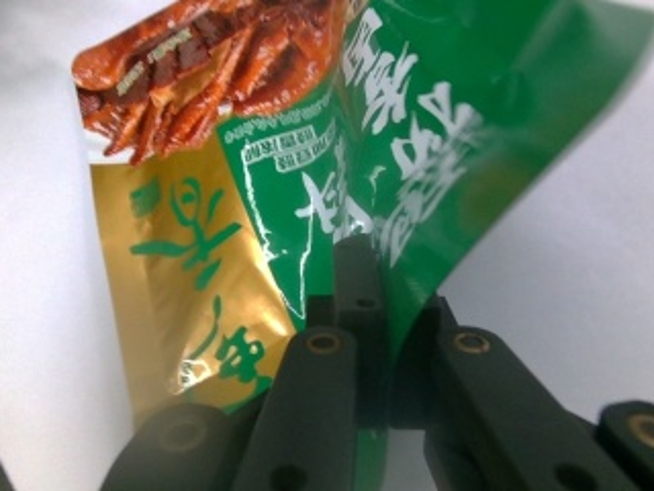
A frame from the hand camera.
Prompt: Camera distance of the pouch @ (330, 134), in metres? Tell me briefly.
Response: Estimated at 0.164 m.

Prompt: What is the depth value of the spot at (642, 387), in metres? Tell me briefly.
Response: It's about 0.113 m away.

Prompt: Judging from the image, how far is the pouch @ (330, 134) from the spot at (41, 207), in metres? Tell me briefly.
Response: Looks like 0.132 m.

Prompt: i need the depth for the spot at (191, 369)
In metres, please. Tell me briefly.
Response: Roughly 0.140 m from the viewpoint.

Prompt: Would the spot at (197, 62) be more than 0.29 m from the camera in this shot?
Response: Nope

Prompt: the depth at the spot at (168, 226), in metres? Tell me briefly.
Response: It's roughly 0.169 m from the lens.

